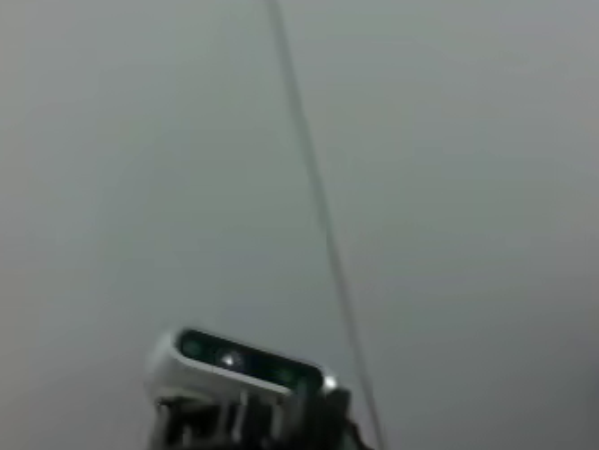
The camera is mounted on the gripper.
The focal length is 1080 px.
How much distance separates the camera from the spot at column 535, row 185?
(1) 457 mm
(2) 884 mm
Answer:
2
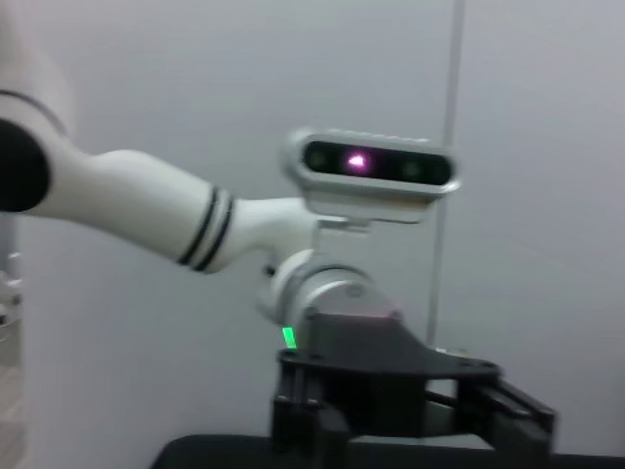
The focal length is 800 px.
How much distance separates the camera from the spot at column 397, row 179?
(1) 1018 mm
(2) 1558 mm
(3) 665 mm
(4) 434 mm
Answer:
4
